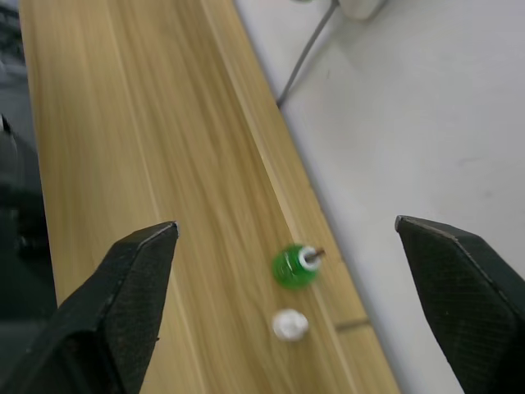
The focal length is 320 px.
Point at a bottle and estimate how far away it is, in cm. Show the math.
Location: (295, 266)
Edge pixels: (272, 260), (318, 272)
Size in the image = sqrt((318 - 272)^2 + (272 - 260)^2) = 48 px
Physical size: about 5.1 cm
Distance from the camera = focal length * physical size / size in the image = 320 * 5.1 / 48 = 34.0 cm
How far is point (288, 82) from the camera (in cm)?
45.0
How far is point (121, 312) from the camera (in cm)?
6.3
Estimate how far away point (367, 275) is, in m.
0.38
